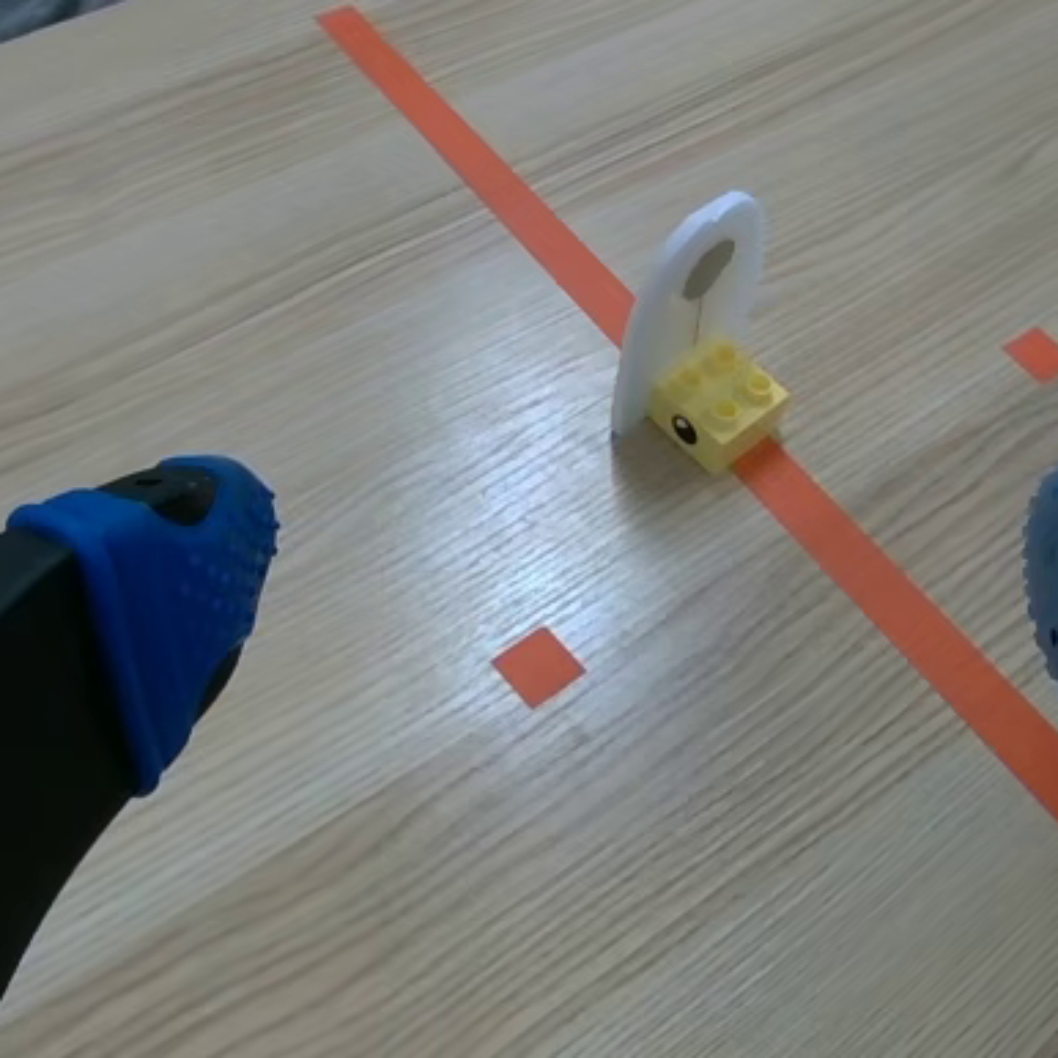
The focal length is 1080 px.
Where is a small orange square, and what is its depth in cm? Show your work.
Pixel: (541, 670)
Edge pixels: (512, 687), (563, 646)
Apparent span = sqrt((563 - 512)**2 + (687 - 646)**2) = 65 px
Actual span ~ 1.9 cm
Distance = focal length * actual span / apparent span = 1080 * 1.9 / 65 = 31.6 cm
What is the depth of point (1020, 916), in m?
0.281
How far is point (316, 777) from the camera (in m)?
0.301
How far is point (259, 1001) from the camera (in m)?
0.270
